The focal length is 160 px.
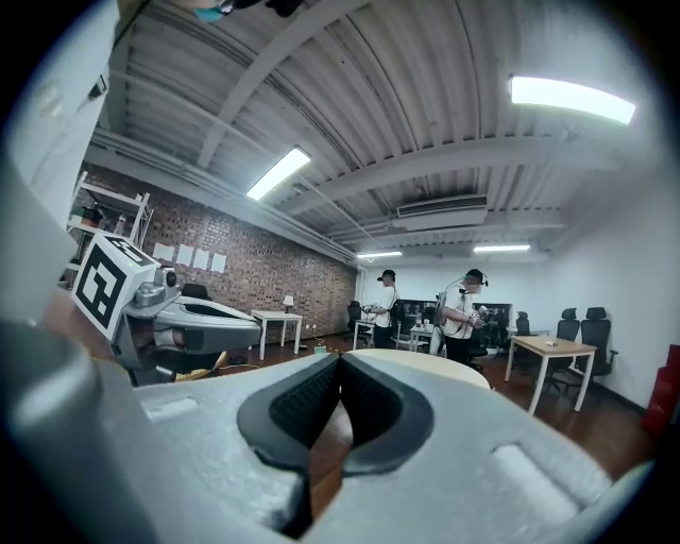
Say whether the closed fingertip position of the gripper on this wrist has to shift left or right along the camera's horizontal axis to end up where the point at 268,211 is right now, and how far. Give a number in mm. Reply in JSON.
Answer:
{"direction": "left", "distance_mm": 1309}

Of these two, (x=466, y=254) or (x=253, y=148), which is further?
(x=466, y=254)

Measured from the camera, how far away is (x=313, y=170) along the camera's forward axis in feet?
7.106

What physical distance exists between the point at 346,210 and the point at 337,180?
972 millimetres

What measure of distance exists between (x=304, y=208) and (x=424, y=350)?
4445 mm

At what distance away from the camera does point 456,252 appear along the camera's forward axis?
3.852 m

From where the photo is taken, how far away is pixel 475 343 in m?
2.419

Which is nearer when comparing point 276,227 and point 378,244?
point 276,227

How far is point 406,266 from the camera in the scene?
5001 millimetres

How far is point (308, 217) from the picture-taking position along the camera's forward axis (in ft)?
11.516

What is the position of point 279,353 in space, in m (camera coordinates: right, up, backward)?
(-1.176, -1.519, -2.729)

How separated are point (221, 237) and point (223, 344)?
3007mm

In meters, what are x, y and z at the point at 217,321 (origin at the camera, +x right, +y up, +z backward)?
(-0.119, -0.046, -0.127)

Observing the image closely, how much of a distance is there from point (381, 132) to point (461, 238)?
362.8 cm

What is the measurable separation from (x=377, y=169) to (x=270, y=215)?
1960 mm

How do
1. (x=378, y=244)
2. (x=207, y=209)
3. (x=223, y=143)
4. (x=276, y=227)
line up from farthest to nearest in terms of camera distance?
(x=378, y=244), (x=276, y=227), (x=207, y=209), (x=223, y=143)

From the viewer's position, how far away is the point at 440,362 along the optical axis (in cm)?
103.0

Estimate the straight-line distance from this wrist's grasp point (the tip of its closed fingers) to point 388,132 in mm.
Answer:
2152

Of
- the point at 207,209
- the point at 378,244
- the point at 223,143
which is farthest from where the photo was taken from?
the point at 378,244

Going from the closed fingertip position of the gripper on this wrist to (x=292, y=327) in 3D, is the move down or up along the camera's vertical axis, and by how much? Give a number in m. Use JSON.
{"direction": "down", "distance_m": 1.231}

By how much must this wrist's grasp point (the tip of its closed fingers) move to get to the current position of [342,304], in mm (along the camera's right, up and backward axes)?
(20, -982, -5077)

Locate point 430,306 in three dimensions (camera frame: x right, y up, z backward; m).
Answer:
(2.687, -1.021, -4.448)

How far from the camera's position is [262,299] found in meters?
2.964

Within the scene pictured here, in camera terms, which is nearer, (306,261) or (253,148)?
(253,148)

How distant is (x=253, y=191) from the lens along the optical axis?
1.781m

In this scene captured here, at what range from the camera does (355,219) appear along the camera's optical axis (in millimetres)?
3499

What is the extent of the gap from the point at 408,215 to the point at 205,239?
3371 millimetres
